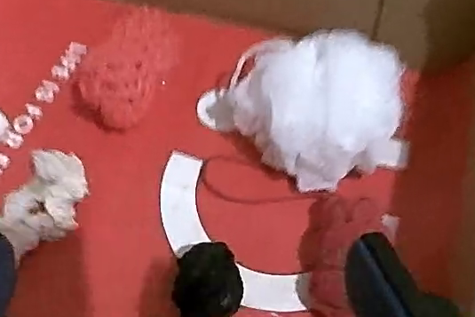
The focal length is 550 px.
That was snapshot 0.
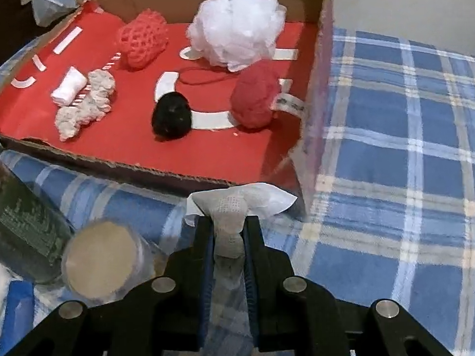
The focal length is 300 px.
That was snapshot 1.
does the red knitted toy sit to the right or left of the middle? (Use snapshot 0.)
Left.
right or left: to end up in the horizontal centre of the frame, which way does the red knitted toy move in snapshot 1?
Right.
